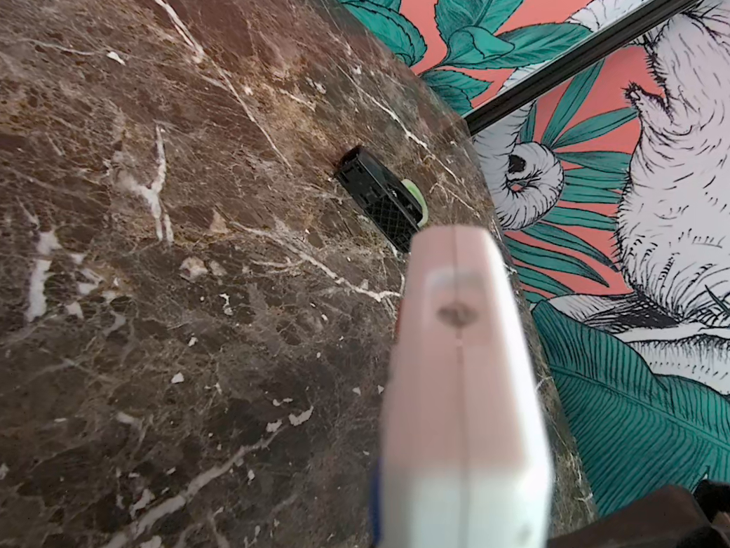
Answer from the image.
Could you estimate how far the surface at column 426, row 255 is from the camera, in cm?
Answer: 7.1
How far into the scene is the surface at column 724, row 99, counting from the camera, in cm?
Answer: 67.2
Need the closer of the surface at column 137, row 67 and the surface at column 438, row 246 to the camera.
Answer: surface at column 438, row 246
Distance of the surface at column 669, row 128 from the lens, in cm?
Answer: 72.1
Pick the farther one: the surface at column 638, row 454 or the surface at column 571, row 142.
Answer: surface at column 571, row 142
